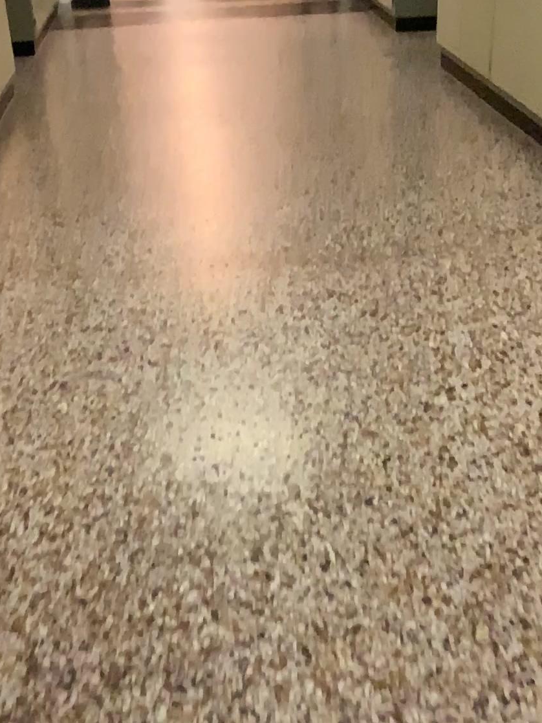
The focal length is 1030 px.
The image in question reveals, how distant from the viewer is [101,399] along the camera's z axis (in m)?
2.84

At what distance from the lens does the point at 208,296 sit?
11.3 feet

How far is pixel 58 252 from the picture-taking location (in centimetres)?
389

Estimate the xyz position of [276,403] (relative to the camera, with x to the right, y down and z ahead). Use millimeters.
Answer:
(15, 113, 2781)

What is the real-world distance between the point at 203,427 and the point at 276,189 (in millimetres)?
1998

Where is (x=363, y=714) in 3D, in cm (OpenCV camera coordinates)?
(16, 61, 178)

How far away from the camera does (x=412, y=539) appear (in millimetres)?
2229

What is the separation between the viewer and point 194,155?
4.91m

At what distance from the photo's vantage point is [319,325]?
322 centimetres

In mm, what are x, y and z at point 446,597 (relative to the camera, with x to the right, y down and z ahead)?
(350, 472, 2050)

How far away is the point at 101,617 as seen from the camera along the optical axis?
203cm

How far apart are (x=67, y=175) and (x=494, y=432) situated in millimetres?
2802

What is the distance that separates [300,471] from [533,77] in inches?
115

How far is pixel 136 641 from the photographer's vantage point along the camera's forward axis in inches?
77.1

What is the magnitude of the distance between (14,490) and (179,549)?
49 cm

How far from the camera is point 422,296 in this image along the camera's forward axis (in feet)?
11.1
